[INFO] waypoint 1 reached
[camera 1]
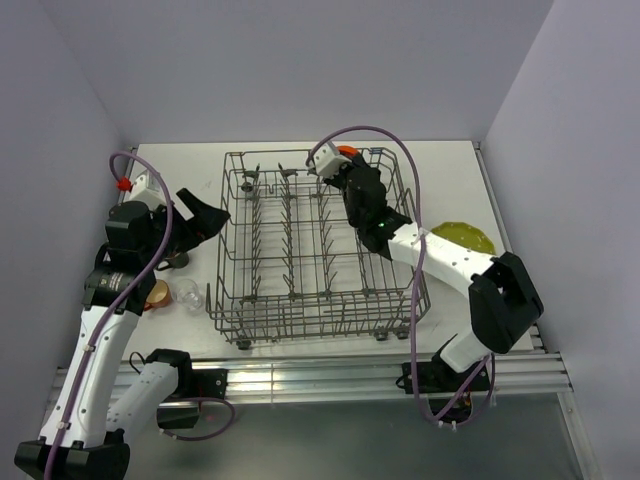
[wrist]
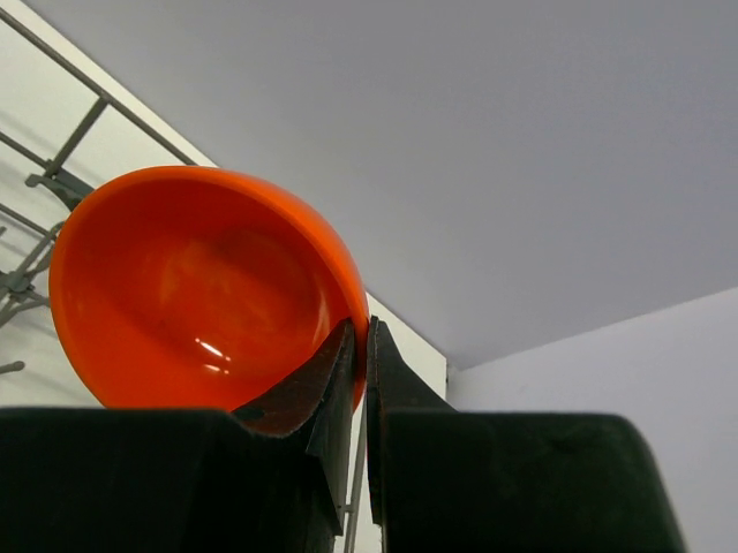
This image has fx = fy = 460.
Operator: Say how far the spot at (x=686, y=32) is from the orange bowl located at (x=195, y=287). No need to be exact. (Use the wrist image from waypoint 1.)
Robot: 41 cm
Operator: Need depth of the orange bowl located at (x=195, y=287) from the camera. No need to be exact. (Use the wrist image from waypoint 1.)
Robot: 18 cm
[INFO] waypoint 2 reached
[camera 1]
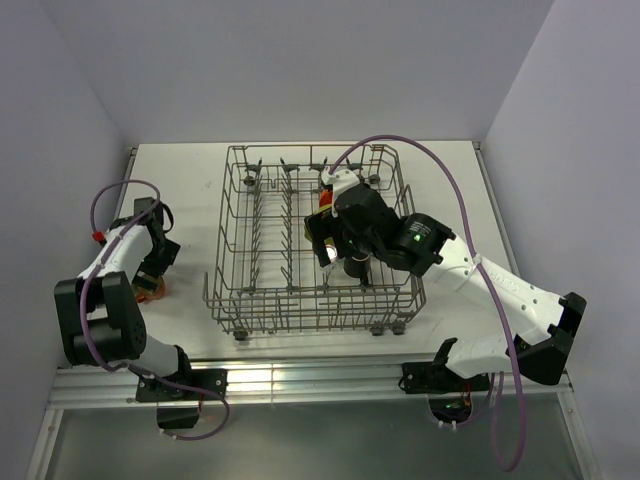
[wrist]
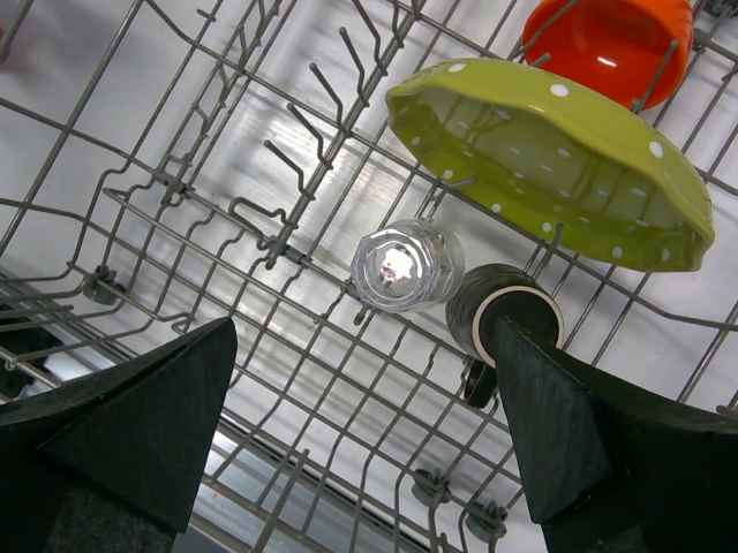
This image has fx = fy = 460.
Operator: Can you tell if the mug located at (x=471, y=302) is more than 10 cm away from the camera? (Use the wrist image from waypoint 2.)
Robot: yes
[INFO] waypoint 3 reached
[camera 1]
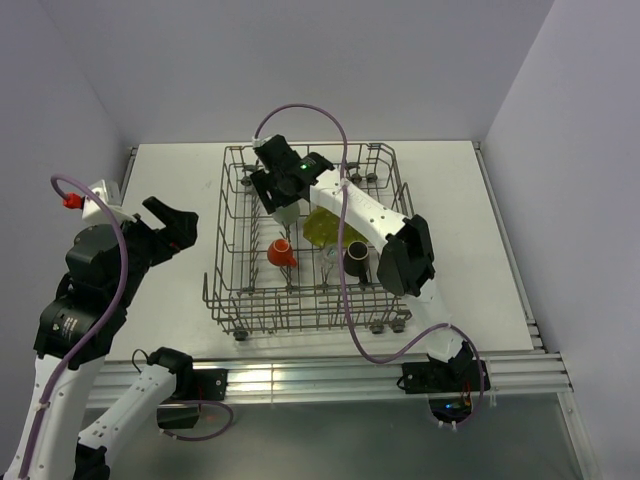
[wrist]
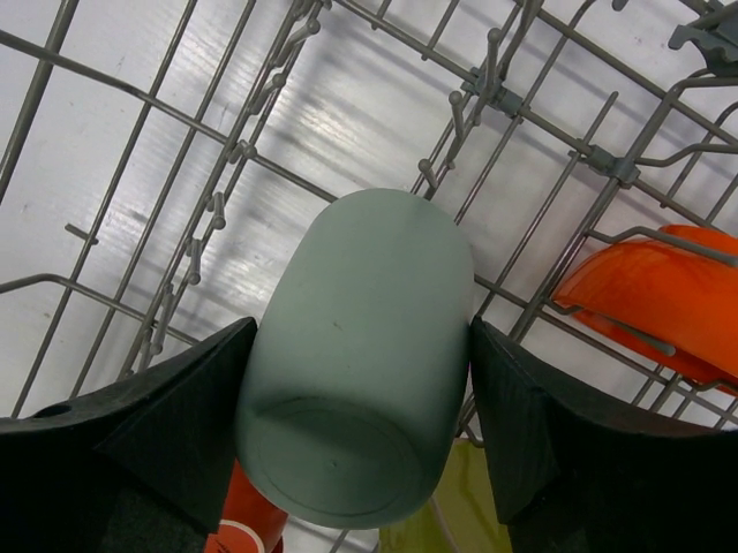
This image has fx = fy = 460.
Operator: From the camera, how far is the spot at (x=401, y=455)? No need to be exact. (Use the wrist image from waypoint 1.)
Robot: 3 cm
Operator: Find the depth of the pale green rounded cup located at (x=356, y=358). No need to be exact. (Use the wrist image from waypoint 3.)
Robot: 11 cm
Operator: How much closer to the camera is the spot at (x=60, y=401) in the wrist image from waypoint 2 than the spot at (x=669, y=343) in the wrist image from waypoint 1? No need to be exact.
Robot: 47 cm
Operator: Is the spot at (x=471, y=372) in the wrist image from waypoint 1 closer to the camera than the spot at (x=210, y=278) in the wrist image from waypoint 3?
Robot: no
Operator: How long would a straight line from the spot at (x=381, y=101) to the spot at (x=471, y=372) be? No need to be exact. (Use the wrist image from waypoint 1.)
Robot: 47 cm
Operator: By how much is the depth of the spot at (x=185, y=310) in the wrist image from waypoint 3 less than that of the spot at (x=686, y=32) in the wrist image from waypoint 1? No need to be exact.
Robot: 7 cm
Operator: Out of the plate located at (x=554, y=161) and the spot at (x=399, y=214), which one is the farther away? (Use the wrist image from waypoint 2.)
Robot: the spot at (x=399, y=214)
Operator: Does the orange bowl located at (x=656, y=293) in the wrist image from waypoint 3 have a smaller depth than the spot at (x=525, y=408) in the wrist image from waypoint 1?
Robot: yes
